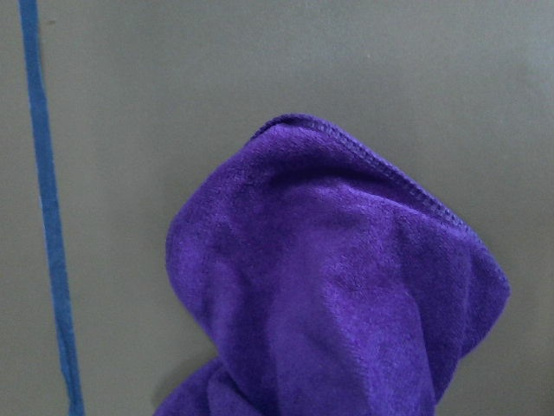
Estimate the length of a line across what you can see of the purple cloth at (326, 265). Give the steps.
True size ~ 15.8 cm
Endpoints: (166, 265), (497, 265)
Apparent size = 497 - 166 = 331 px
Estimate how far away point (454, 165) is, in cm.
20.0
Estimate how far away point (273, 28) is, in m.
0.201
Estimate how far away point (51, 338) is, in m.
0.216
